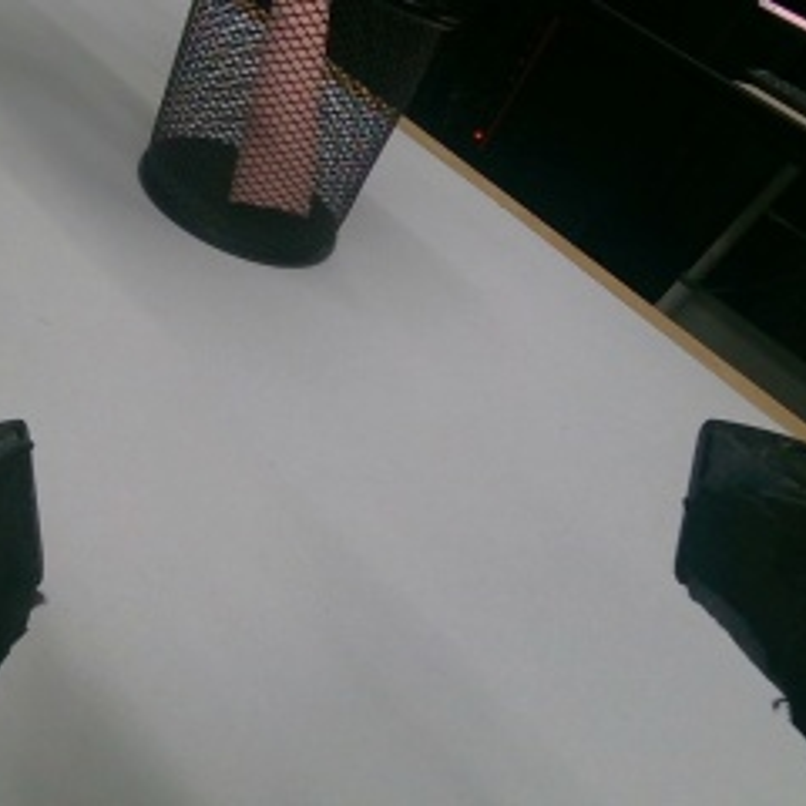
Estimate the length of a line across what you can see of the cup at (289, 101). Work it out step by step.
Actual size ~ 7.9 cm
Opposite edges: (178, 42), (382, 152)
Size in the image = sqrt((382 - 178)**2 + (152 - 42)**2) = 232 px
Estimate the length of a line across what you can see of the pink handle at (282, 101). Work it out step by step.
Actual size ~ 2.3 cm
Opposite edges: (248, 95), (318, 109)
Size in the image = sqrt((318 - 248)**2 + (109 - 95)**2) = 71 px
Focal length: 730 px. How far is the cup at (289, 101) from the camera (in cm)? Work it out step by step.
Distance from the camera = focal length * actual size / size in the image = 730 * 7.9 / 232 = 24.9 cm
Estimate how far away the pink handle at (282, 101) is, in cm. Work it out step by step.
Distance from the camera = focal length * actual size / size in the image = 730 * 2.3 / 71 = 23.6 cm
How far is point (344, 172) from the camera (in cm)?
25.9
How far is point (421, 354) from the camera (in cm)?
27.1
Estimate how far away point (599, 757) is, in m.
0.170
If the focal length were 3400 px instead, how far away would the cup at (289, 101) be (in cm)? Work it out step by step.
Distance from the camera = focal length * actual size / size in the image = 3400 * 7.9 / 232 = 115.8 cm
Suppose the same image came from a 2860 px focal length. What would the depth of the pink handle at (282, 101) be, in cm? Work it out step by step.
Distance from the camera = focal length * actual size / size in the image = 2860 * 2.3 / 71 = 92.6 cm
